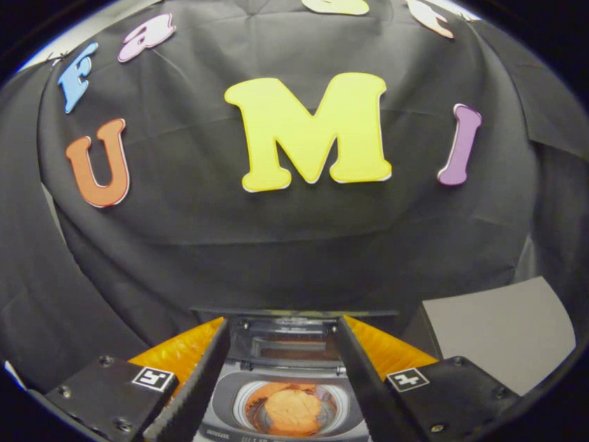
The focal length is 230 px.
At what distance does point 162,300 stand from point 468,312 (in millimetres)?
992

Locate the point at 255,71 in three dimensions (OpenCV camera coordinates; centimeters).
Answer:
(-8.3, -39.4, 39.4)

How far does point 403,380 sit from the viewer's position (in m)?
0.059

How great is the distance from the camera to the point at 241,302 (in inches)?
29.38

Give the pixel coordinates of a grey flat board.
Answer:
(499, 328)

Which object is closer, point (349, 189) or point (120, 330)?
point (349, 189)

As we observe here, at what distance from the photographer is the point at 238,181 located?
20.88 inches

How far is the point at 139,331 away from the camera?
0.772 m

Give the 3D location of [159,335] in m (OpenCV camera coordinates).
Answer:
(-0.690, 0.658, 0.848)

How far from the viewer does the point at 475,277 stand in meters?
0.663

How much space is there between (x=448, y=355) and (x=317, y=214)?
1.535 ft

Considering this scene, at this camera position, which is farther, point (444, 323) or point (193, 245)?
point (193, 245)

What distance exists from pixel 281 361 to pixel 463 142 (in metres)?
0.792

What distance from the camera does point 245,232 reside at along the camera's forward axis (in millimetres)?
601

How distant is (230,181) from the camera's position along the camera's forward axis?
1.748 feet

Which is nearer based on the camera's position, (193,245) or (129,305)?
(193,245)

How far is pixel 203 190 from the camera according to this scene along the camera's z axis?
545 mm

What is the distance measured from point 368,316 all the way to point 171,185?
0.575 m
